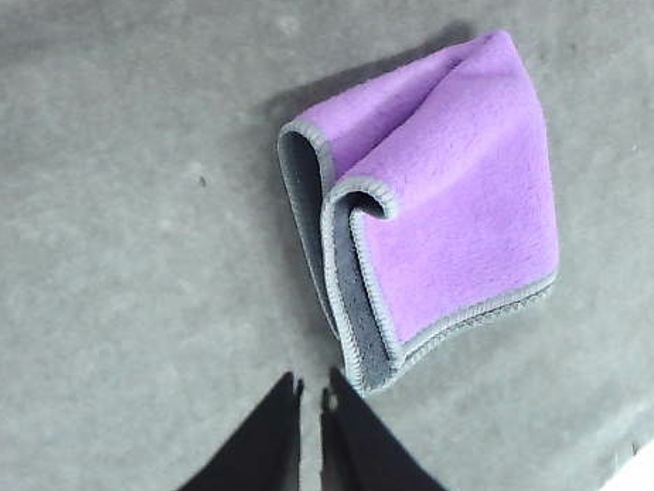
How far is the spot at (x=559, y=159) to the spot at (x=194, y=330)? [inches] 8.5
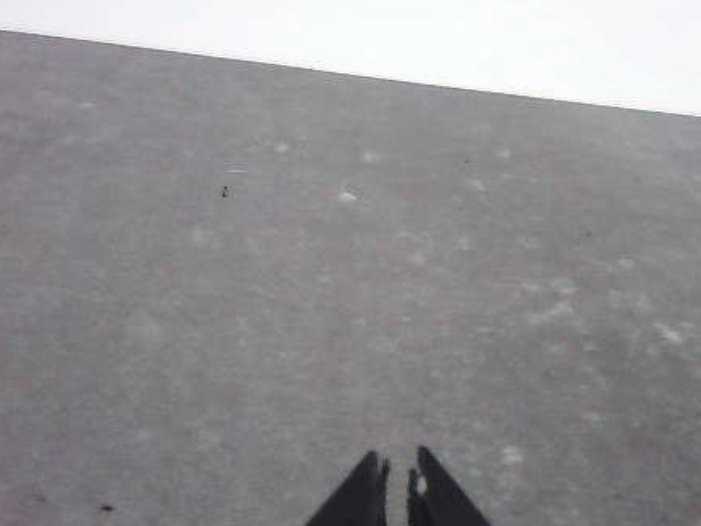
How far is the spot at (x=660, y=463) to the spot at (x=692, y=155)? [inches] 16.9
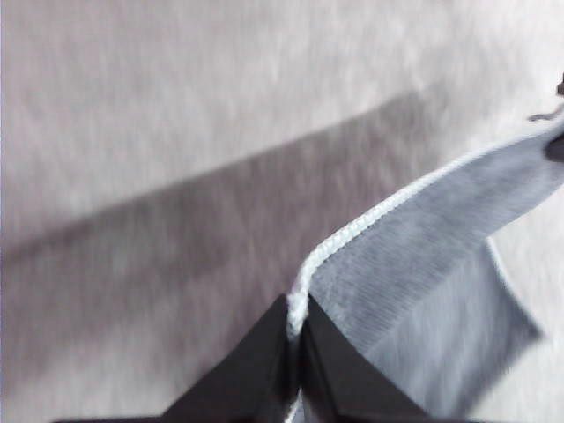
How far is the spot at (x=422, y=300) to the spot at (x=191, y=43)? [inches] 7.9
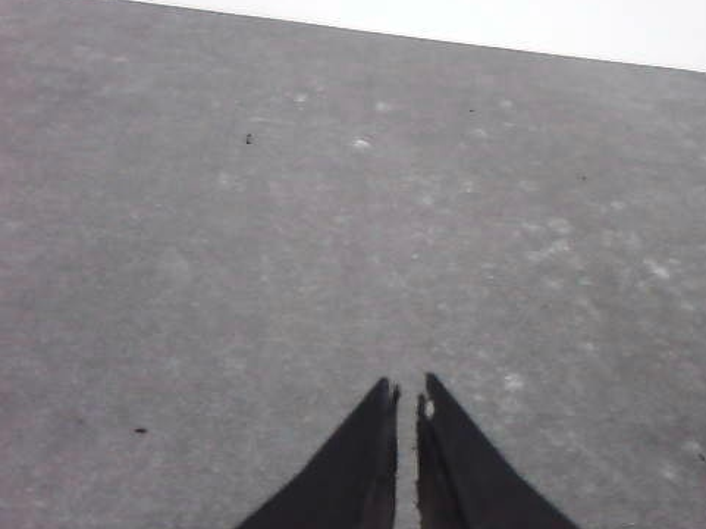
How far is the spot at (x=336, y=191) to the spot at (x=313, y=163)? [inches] 1.5
